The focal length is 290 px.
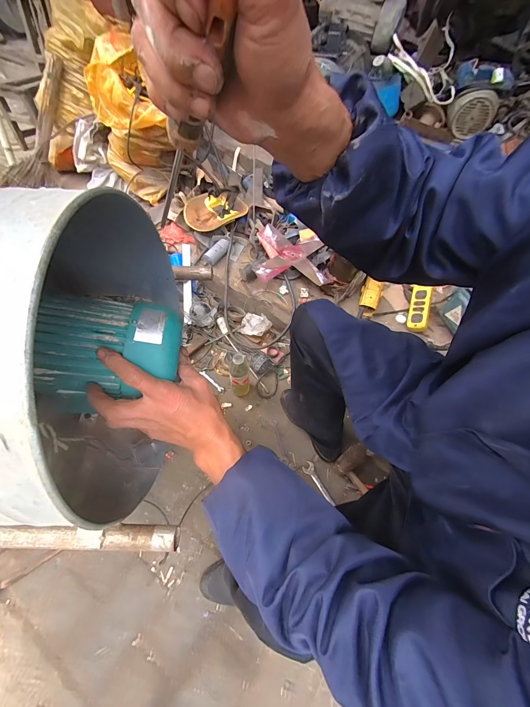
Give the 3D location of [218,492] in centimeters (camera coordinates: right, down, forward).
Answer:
(-5.2, 15.2, 31.2)

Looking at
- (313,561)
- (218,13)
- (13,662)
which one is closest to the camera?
(218,13)

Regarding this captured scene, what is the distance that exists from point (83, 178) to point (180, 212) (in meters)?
0.676

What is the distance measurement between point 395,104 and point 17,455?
67.57 inches

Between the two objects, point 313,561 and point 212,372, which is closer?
point 313,561

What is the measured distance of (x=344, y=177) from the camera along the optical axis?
0.233 m

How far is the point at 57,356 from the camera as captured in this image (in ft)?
1.034

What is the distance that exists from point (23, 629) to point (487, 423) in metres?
1.080

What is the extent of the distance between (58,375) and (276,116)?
1.095 feet

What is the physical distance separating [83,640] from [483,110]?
2.186 metres

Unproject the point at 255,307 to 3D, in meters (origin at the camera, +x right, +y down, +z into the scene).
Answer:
(-0.040, -0.180, 1.125)

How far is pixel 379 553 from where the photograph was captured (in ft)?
0.952

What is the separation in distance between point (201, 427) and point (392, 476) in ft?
1.133

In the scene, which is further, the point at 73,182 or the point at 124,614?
the point at 73,182

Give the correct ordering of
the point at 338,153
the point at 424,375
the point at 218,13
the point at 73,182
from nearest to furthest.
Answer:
1. the point at 218,13
2. the point at 338,153
3. the point at 424,375
4. the point at 73,182

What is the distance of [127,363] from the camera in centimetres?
31.3

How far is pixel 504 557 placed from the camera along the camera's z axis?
21.7 centimetres

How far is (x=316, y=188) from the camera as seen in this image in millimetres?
257

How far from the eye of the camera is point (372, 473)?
3.017 feet

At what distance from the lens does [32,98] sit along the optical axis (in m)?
1.439

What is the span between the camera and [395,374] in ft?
1.828

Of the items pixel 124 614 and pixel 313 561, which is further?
pixel 124 614

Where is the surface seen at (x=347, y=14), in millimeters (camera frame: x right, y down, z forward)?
(360, -1489, 1262)
